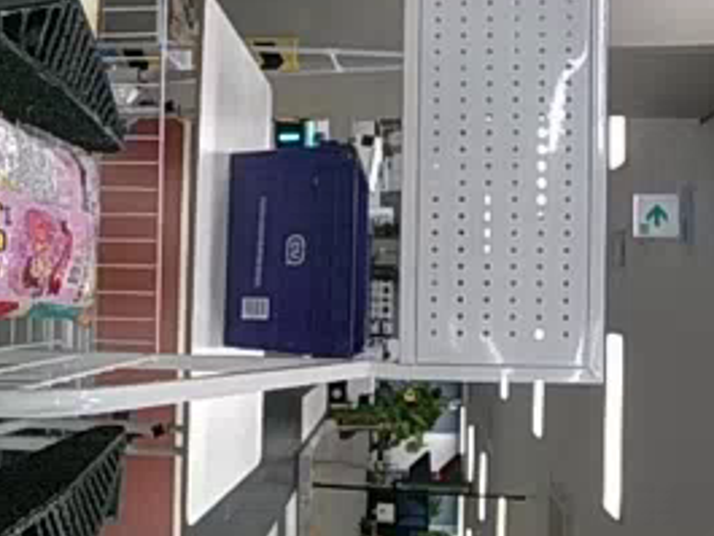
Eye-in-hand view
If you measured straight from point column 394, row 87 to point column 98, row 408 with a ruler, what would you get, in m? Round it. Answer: Around 2.39 m, point to point.
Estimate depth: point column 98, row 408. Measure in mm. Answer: Approximately 355 mm.
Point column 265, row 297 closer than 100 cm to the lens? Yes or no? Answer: no
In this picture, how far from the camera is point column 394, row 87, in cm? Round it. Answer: Estimated at 256 cm.
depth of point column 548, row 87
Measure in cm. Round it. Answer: Depth: 57 cm.
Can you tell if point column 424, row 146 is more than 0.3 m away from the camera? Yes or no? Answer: yes
